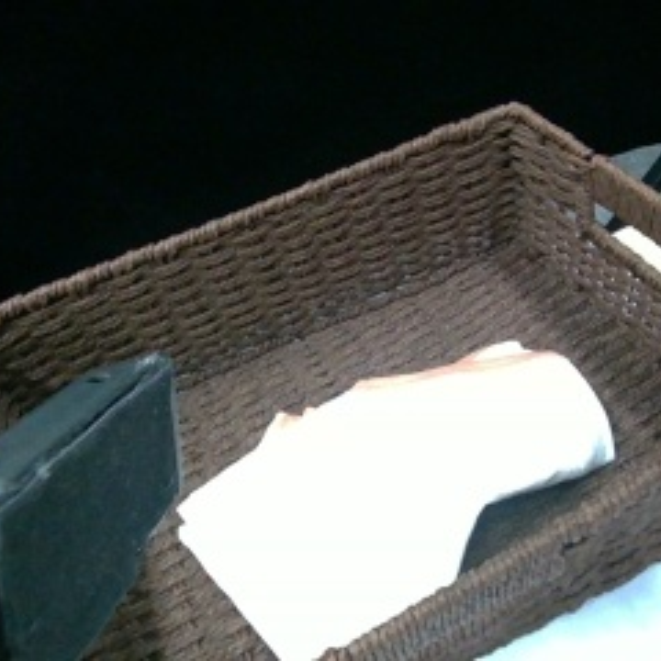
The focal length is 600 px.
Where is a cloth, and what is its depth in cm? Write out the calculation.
Pixel: (326, 530)
Edges: (234, 599), (552, 353)
Apparent size = sqrt((552 - 234)**2 + (599 - 353)**2) = 402 px
True size ~ 22.3 cm
Depth = focal length * true size / apparent size = 600 * 22.3 / 402 = 33.3 cm
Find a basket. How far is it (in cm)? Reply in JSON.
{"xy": [442, 254], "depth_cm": 45.4}
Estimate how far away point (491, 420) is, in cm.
33.8
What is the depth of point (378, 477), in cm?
33.5
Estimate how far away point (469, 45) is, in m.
1.033
